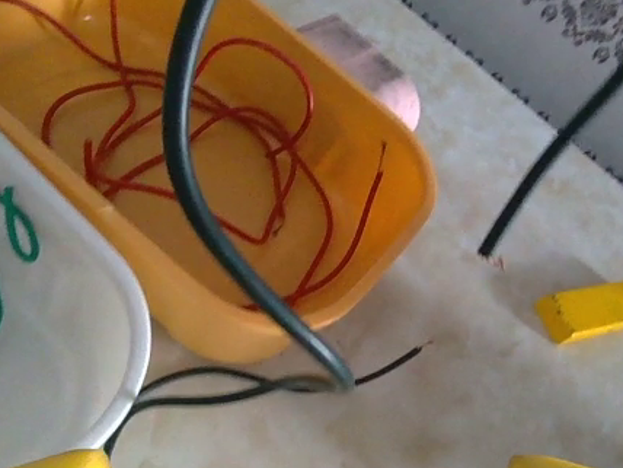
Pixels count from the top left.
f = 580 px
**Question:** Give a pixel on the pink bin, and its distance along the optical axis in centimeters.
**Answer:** Not found.

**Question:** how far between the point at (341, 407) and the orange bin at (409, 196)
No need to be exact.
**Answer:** 11 cm.

